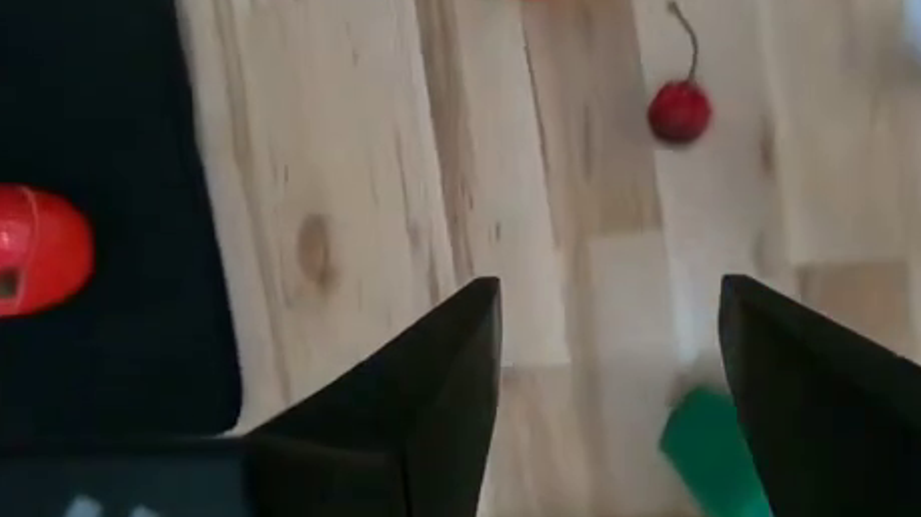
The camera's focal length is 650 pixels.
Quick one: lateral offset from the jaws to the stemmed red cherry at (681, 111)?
right: 0.033 m
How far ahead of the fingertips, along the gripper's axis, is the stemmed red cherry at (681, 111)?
0.127 m
